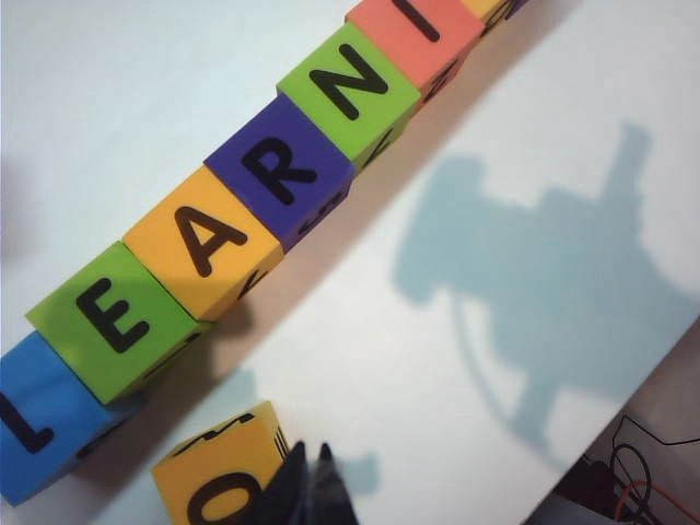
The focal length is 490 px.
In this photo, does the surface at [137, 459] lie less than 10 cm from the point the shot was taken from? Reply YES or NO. NO
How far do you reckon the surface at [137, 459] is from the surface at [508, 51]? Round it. 31 cm
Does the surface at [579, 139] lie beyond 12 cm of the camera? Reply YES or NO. YES
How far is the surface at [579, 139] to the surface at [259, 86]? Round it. 19 cm
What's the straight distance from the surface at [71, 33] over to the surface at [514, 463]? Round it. 34 cm
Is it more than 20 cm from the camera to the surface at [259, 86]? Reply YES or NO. YES
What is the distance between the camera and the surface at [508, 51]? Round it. 31 cm
